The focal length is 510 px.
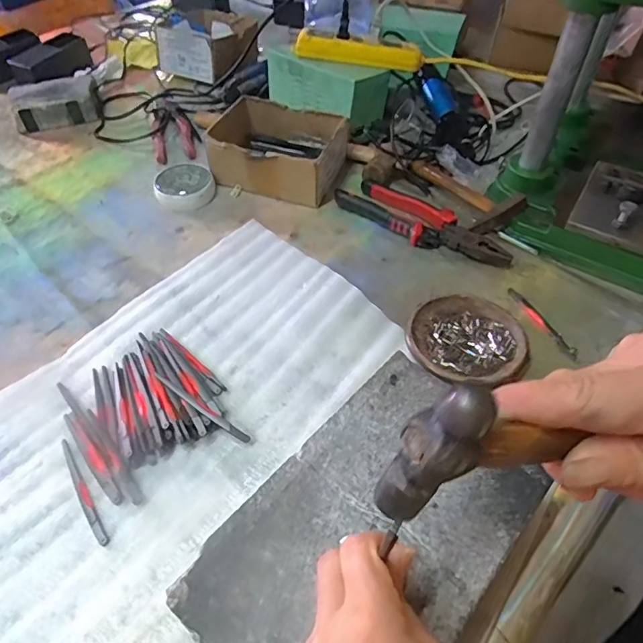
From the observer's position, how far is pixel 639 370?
0.586ft

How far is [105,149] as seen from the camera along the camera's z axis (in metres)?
0.762

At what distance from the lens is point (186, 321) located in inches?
20.83

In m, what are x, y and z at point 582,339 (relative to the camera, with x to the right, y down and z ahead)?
(0.265, 0.019, 0.517)

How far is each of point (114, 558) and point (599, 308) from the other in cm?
51.7

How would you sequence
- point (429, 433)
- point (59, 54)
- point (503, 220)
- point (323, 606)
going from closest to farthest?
point (429, 433), point (323, 606), point (503, 220), point (59, 54)

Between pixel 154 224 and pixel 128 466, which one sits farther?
pixel 154 224

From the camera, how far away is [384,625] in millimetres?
222

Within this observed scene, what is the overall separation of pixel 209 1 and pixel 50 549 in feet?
3.654

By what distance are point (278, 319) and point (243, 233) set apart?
0.150 meters

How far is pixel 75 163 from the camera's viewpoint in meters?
0.742

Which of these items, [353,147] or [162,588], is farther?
[353,147]

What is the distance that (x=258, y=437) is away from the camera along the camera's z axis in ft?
1.454

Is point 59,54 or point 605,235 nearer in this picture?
point 605,235

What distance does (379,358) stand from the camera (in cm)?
50.2

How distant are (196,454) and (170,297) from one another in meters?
0.194

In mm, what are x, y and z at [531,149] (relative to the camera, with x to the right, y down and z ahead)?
(259, -213, 630)

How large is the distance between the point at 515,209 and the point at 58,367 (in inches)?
20.92

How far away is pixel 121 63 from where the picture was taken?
905 millimetres

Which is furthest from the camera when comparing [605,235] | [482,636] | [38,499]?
[605,235]

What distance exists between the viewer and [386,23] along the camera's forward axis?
2.646ft

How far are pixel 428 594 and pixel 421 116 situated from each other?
635 millimetres

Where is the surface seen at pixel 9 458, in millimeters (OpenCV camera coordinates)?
(-263, 115, 430)
